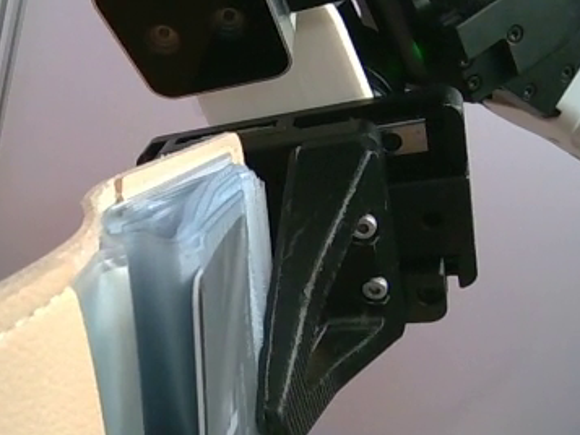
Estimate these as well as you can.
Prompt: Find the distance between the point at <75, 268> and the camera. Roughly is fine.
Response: about 8 cm

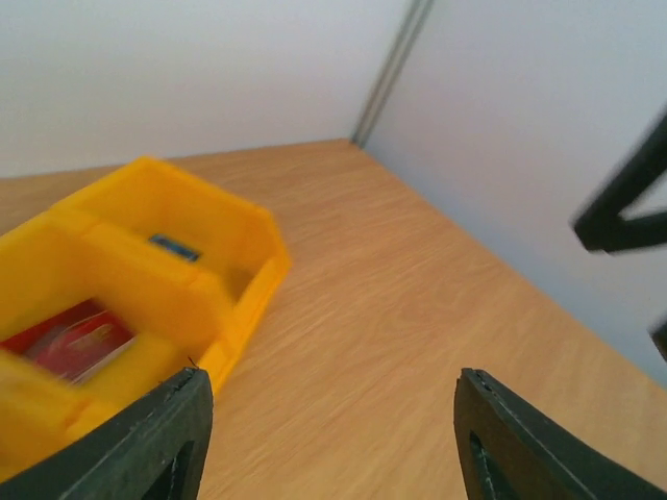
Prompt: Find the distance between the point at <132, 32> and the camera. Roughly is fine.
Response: about 41 cm

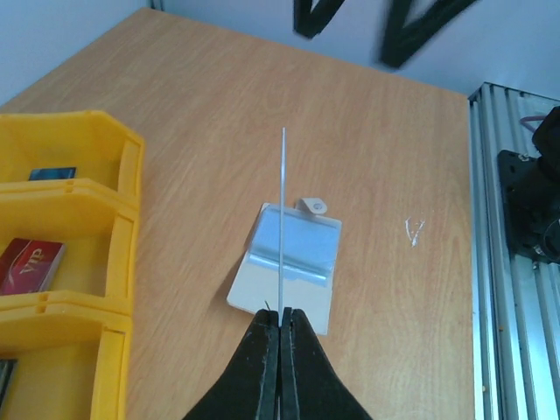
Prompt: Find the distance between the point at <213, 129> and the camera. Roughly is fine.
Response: about 52 cm

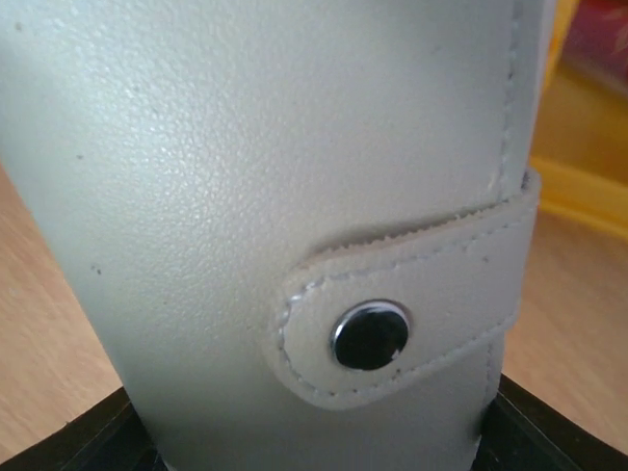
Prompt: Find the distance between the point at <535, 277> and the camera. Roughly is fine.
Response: about 25 cm

